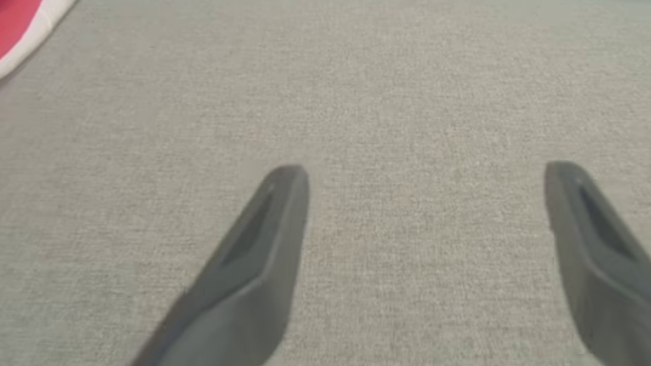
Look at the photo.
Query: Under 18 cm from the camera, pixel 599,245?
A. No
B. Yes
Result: B. Yes
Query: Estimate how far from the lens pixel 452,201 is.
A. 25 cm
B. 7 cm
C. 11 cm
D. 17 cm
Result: A. 25 cm
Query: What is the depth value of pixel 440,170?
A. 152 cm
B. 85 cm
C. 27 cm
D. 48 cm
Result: C. 27 cm
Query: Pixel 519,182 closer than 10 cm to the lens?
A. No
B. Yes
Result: A. No
